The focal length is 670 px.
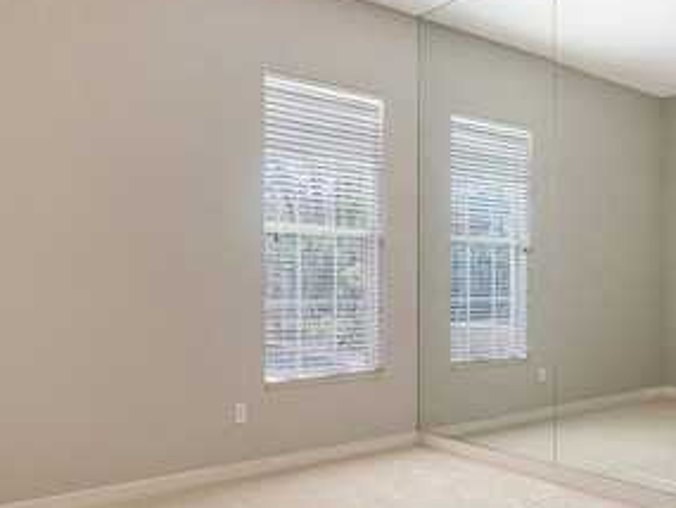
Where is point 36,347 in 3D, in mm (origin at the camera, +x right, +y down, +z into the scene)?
(-1523, 482, 3488)

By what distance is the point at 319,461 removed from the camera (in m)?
4.37

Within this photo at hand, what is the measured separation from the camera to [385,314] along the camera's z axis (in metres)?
4.77

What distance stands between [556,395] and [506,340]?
19.7 inches

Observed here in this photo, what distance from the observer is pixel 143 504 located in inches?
142

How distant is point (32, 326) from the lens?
137 inches

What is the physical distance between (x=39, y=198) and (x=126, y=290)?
0.65 meters

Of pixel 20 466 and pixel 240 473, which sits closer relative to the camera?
pixel 20 466

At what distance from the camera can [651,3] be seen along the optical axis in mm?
3734

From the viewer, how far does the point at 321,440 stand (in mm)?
4418

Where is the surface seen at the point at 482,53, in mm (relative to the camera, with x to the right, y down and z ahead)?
(1002, -1371, 4620)

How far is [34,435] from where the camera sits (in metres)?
3.46

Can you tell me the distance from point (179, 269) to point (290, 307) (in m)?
0.78

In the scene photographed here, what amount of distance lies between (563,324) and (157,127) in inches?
106

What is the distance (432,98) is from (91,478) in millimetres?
3334

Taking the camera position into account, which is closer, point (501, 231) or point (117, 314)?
point (117, 314)

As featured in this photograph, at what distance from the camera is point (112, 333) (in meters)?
3.70

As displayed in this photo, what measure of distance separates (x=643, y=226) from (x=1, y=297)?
11.1 feet

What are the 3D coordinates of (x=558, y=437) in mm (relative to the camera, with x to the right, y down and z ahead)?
(1370, 1141, 4045)

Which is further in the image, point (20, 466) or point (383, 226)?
point (383, 226)

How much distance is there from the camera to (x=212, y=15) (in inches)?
162
